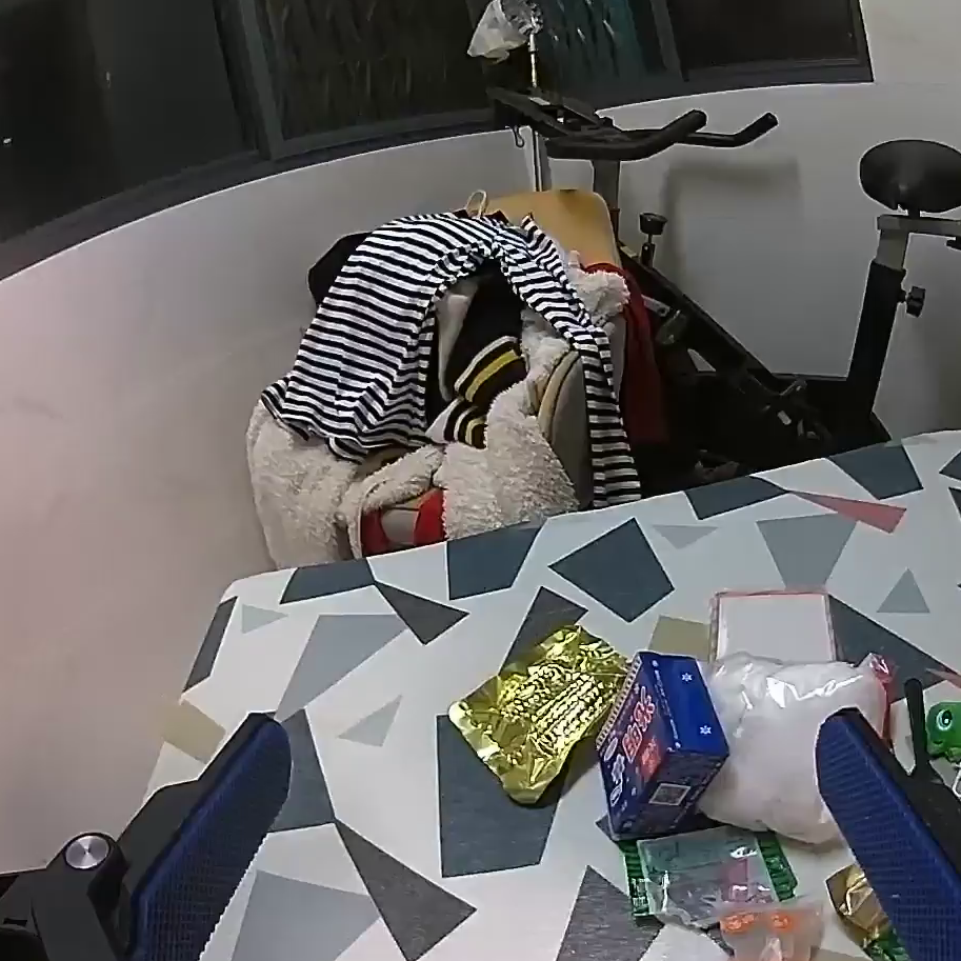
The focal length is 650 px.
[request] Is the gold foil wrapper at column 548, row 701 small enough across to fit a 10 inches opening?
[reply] Yes
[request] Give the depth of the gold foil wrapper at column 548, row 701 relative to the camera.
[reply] I'd estimate 45.4 centimeters.
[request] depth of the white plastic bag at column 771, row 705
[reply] The white plastic bag at column 771, row 705 sits about 33.6 centimeters away.
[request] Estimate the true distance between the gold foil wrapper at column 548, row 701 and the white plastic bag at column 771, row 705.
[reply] Approximately 17.2 centimeters.
